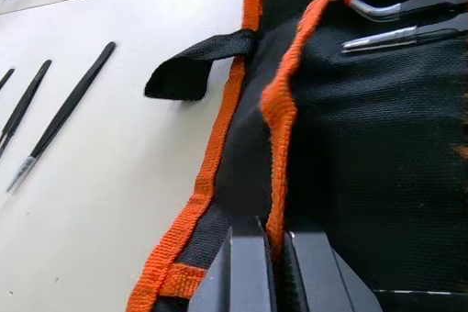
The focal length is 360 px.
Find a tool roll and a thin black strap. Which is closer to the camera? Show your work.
Tool roll: pixel (393, 146), depth: about 9.8 cm
Thin black strap: pixel (179, 79), depth: about 16.5 cm
Depths: 9.8 < 16.5
Answer: tool roll
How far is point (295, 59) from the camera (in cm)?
11.7
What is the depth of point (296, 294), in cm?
6.8
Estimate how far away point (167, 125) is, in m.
0.175
